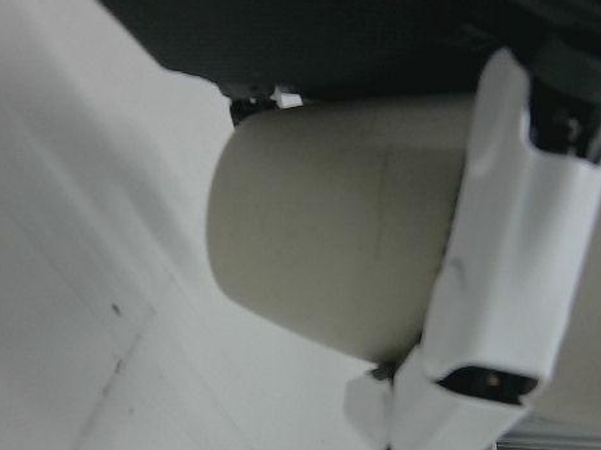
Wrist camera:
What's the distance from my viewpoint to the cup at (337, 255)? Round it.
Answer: 0.11 m.
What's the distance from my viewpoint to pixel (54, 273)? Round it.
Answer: 0.27 m.
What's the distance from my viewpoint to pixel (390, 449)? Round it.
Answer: 0.10 m.
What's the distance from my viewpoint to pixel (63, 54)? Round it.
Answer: 0.29 m.
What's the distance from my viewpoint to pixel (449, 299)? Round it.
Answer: 0.08 m.
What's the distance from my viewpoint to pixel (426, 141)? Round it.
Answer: 0.10 m.
